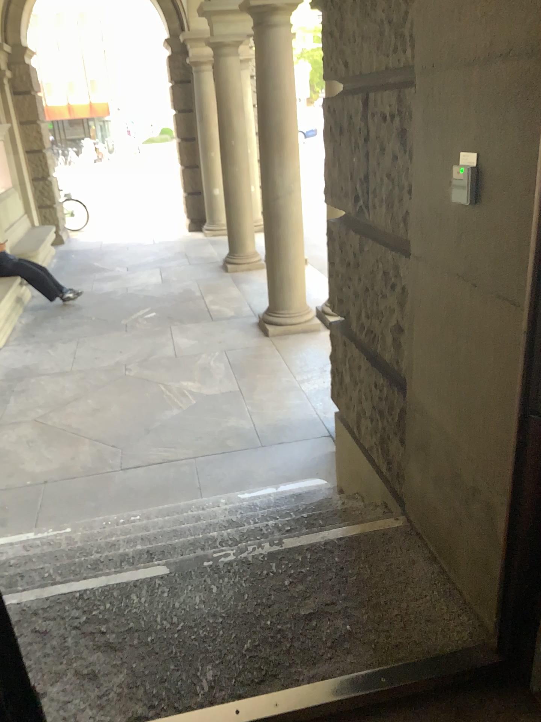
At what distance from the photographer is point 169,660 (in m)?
1.67

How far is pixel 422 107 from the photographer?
5.35ft

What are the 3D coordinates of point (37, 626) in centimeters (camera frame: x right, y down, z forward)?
(-71, 83, 184)

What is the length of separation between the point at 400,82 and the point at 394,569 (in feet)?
5.02

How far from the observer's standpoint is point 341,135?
2.30 metres

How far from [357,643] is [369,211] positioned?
1.47m

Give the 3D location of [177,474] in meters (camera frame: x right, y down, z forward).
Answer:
(-0.60, 0.79, 3.97)

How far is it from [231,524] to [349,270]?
3.92 feet

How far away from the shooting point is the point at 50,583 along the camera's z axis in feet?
6.92

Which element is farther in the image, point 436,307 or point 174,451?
point 174,451

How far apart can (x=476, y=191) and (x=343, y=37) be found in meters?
1.11

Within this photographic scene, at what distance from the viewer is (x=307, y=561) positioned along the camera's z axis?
198cm

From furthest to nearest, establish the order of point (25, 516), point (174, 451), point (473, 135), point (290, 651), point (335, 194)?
point (174, 451), point (25, 516), point (335, 194), point (290, 651), point (473, 135)

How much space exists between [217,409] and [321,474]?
1302 millimetres

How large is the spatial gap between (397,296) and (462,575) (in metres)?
0.93

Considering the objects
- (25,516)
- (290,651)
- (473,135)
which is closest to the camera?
(473,135)

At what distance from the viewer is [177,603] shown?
1.86m

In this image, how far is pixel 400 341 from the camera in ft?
6.98

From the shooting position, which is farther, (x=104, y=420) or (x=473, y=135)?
(x=104, y=420)

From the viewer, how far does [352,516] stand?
2.42 meters

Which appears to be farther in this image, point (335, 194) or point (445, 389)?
point (335, 194)

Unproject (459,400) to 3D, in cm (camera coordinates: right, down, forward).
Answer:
(53, 13, 167)

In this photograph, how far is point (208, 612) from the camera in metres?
1.82
